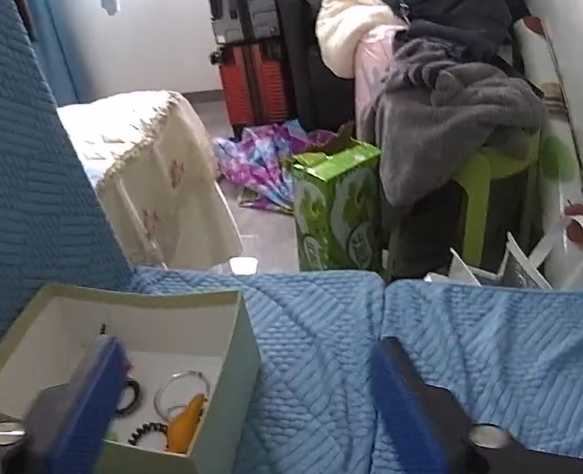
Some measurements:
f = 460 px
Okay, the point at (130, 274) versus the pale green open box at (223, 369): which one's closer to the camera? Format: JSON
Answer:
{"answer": "pale green open box at (223, 369)"}
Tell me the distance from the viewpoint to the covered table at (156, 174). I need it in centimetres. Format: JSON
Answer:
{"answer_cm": 80.6}
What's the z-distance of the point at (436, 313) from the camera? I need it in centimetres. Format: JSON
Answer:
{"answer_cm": 50.6}
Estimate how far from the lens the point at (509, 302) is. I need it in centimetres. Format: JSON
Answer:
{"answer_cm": 51.1}
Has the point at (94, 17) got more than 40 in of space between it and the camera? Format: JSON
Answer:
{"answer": true}
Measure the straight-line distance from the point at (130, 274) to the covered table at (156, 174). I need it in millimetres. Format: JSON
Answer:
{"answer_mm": 242}
